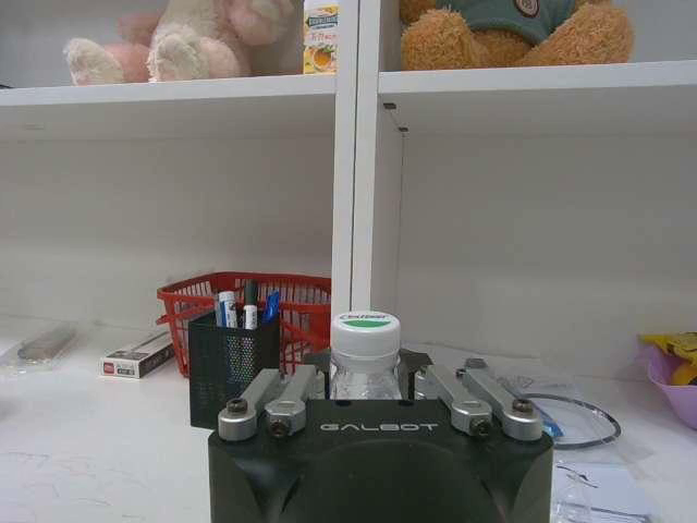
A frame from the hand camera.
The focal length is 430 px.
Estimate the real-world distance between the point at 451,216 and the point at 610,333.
26.9 centimeters.
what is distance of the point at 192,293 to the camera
61.6 centimeters.
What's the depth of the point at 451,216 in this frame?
60.7 centimeters.
